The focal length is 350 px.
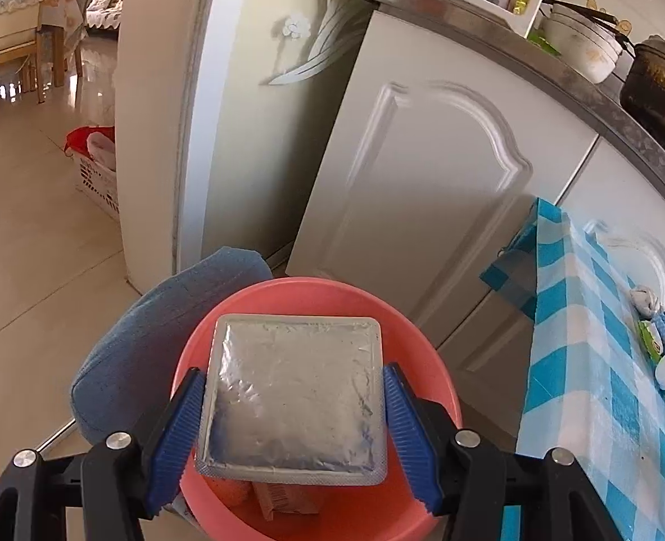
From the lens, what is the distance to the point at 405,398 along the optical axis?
97 millimetres

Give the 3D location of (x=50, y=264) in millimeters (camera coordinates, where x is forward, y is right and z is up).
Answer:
(737, -796, 28)

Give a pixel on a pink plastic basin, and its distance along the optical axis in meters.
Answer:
(417, 513), 0.182 meters

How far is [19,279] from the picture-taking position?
663 millimetres

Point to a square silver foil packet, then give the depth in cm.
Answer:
(296, 395), 11.0 cm

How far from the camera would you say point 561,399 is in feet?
0.641

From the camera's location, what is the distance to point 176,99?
1.225 ft

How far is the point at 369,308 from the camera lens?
0.957 feet

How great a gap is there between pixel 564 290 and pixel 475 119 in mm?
301

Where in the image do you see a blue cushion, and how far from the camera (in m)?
(164, 328), 0.249 m

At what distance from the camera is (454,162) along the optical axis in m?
0.520

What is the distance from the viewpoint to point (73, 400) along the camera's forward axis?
0.631ft

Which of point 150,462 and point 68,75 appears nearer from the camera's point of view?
point 150,462

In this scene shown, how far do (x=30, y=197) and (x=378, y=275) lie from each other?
1.220 m

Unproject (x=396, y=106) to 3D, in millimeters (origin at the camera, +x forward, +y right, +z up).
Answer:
(519, 111, 270)

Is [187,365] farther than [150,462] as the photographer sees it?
Yes

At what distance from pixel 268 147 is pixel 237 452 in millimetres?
604

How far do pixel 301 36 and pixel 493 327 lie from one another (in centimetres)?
63.6

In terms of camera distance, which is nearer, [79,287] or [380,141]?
[380,141]

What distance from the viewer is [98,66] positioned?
6.338 ft
